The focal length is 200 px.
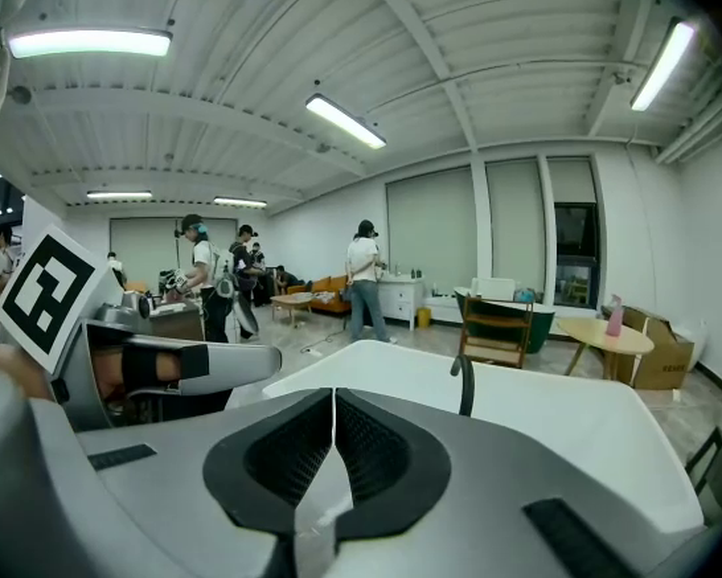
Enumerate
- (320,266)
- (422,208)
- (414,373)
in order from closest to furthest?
(414,373)
(422,208)
(320,266)

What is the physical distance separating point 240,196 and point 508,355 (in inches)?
202.98

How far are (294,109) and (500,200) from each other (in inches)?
115.59

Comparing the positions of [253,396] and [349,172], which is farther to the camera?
[349,172]

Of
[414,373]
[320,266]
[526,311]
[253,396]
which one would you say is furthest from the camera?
[320,266]

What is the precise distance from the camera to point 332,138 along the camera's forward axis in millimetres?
2341

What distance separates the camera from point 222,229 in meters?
4.145

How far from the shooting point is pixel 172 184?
2.223 meters

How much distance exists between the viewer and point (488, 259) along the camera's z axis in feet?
8.658

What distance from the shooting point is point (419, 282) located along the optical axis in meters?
3.007

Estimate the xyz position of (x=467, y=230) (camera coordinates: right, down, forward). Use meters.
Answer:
(1.641, -0.883, 2.846)

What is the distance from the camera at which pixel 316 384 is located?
0.821m

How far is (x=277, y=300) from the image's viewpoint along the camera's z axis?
320.5cm

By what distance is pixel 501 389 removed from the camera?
0.735m

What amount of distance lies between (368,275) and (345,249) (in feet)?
6.033

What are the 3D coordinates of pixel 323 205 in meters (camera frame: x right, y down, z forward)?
(-0.835, -1.900, 4.274)

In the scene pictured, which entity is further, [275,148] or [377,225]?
[377,225]

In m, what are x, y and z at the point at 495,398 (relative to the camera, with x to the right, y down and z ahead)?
(0.601, 0.480, 0.742)

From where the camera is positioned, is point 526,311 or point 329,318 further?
point 329,318

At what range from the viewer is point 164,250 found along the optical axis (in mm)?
3272

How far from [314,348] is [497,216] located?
3131mm

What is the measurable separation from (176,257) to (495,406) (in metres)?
5.744

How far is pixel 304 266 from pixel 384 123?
3.580 metres
